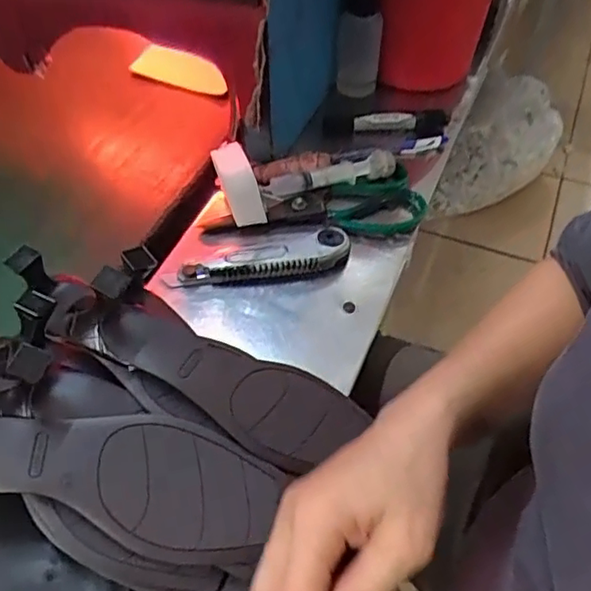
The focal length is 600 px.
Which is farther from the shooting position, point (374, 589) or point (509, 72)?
point (509, 72)

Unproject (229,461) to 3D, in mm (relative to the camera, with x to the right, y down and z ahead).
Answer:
(-42, 105, 376)

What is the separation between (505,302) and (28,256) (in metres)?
0.326

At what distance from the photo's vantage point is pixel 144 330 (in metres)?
0.409

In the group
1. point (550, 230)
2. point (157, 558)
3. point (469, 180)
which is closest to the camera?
point (157, 558)

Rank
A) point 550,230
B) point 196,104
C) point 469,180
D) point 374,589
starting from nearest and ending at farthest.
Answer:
point 374,589, point 196,104, point 469,180, point 550,230

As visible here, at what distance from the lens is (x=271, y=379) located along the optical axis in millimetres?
421

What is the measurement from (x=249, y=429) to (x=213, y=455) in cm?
3.0

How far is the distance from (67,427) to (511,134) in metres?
1.646

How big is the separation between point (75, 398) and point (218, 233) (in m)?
0.228

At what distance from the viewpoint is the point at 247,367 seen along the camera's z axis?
1.381ft

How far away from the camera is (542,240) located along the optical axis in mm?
1840

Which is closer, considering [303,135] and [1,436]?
[1,436]

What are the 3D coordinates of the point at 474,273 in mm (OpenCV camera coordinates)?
(549, -67, 1829)

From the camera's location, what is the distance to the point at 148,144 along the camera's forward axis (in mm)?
789

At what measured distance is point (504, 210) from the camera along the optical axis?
184.3cm

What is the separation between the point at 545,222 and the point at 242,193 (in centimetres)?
158.4

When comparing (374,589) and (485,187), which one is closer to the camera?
(374,589)

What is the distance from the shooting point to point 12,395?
0.364 meters

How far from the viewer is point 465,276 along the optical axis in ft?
5.925

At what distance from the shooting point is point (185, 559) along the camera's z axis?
0.342 meters

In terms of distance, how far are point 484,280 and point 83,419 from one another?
1.662 metres

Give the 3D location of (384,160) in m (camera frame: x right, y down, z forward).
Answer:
(0.087, -0.131, 0.580)
